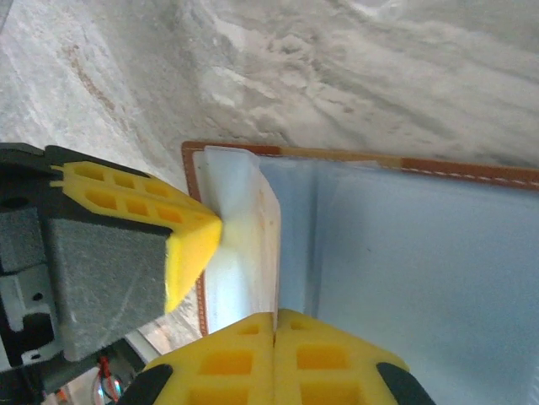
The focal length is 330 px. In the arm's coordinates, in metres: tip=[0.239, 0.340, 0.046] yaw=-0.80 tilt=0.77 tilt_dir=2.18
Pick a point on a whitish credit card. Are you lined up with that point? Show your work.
Whitish credit card: at (268, 240)
Going straight down, the gripper lands at: (329, 287)
Gap right in the picture: about -0.021 m
Gap up in the picture: about 0.014 m
Picture right, in the arm's axes = (cos(yaw), sin(yaw)) = (cos(-0.80), sin(-0.80)) = (0.697, -0.717)
Picture up, in the arm's axes = (-sin(yaw), cos(yaw)) = (0.717, 0.697)
Move = gap right * picture right + gap up * picture up = -0.021 * (0.697, -0.717) + 0.014 * (0.717, 0.697) = (-0.005, 0.025) m
Goal = tip + move = (0.239, 0.340) + (-0.005, 0.025) = (0.234, 0.365) m
Distance to move = sqrt((-0.005)^2 + 0.025^2) = 0.025 m
Lined up (within 0.02 m)? 0.025 >= 0.02, so no
